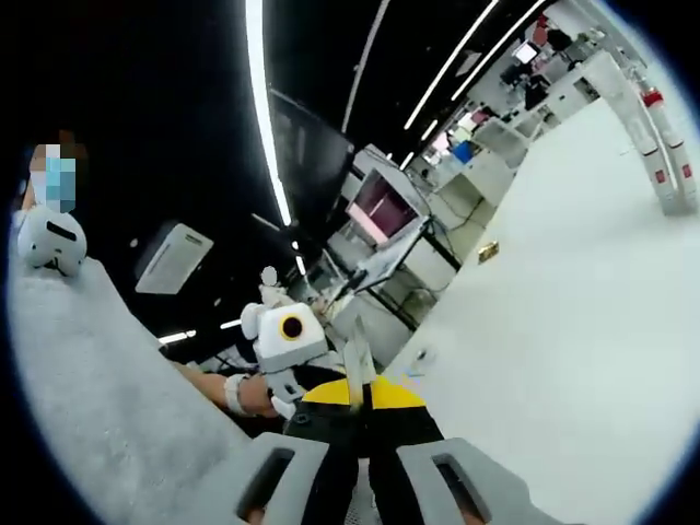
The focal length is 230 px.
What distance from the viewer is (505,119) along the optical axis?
203.9 cm

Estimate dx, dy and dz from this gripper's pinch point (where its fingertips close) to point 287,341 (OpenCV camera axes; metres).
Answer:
(-0.090, 0.013, 0.091)

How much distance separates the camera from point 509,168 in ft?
5.216

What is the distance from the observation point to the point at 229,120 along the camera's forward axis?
5.384ft

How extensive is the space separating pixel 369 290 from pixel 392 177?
994 mm

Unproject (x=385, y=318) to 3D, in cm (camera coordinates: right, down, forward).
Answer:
(16.3, 34.9, 178.3)

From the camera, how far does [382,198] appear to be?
0.762 metres

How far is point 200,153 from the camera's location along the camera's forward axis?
166.2 cm

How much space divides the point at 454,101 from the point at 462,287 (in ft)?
19.733

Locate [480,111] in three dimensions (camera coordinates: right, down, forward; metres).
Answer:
(2.716, -3.831, 3.918)

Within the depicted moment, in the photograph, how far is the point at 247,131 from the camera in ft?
6.402

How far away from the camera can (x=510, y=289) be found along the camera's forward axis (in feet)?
1.048

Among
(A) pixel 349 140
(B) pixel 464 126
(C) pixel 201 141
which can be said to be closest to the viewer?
(A) pixel 349 140

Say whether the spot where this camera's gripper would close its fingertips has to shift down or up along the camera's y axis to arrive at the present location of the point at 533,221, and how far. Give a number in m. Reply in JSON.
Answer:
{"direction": "up", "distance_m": 0.166}

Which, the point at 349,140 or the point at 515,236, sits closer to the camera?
the point at 515,236

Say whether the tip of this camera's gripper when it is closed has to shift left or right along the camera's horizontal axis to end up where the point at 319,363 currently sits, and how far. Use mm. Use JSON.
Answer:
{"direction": "left", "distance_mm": 58}

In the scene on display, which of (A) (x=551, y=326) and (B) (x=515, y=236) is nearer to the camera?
(A) (x=551, y=326)

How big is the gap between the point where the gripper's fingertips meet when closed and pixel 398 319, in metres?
1.727

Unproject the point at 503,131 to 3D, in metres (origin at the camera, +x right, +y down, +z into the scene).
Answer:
(1.069, -1.098, 1.294)

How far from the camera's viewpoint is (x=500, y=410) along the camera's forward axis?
0.178m

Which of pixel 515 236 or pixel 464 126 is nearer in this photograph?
pixel 515 236

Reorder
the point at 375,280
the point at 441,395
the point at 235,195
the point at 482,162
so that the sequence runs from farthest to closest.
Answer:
1. the point at 235,195
2. the point at 482,162
3. the point at 375,280
4. the point at 441,395

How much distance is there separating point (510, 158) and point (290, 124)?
1.785 m

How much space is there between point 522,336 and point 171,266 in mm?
2998

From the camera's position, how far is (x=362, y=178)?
83.7 centimetres

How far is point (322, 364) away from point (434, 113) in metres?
6.202

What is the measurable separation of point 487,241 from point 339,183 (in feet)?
1.671
